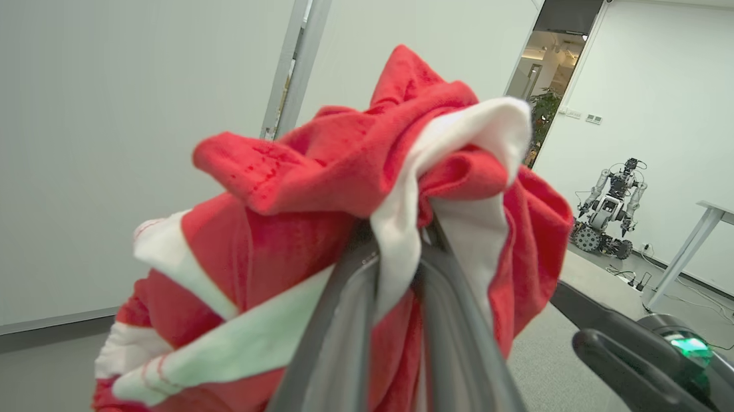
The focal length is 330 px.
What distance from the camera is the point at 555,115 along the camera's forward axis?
366.7 centimetres

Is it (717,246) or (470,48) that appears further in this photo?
(717,246)

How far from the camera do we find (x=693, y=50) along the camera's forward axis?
2749 millimetres

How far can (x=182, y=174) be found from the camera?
2.198 feet

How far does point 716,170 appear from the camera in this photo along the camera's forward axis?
8.820 ft

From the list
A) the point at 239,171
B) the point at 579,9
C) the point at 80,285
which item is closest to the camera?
the point at 239,171

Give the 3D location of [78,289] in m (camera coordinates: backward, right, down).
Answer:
(-0.636, -0.546, 0.158)

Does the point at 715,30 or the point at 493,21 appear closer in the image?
the point at 493,21

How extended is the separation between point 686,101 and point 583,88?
3.133 ft

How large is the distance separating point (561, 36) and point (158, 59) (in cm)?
472.4

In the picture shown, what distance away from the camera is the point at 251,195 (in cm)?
7.8

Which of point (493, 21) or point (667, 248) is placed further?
point (667, 248)

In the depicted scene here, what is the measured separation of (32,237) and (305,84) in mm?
573

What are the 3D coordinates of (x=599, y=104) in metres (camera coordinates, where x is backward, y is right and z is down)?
(-3.358, 2.569, -1.119)

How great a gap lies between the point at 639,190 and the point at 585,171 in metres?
0.72

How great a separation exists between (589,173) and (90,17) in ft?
13.59

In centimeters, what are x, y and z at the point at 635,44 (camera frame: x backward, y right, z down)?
(-307.8, 282.0, -169.0)

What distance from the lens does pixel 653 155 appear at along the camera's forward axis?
9.931 ft

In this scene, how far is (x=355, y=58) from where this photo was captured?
812 millimetres

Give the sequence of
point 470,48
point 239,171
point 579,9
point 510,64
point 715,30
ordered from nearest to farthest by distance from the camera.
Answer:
point 239,171, point 470,48, point 510,64, point 715,30, point 579,9

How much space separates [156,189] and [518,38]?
137.1 cm

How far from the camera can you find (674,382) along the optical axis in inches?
5.43

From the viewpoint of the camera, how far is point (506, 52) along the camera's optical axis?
1247 millimetres
